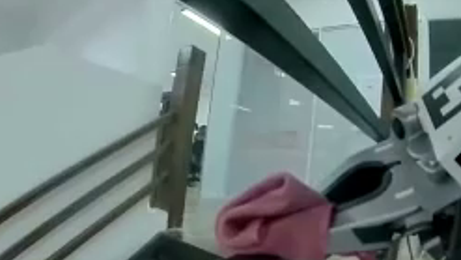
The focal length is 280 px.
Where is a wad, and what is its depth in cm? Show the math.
Pixel: (273, 219)
Edge pixels: (220, 210), (333, 223)
Size in the image = √((333 − 220)² + (223 − 210)²) = 114 px
Physical size ≈ 8.3 cm
Depth = focal length × physical size ÷ size in the image = 280 × 8.3 ÷ 114 = 20.4 cm
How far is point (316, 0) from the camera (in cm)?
314.7
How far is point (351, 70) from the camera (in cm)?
291.5
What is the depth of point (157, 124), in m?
1.600
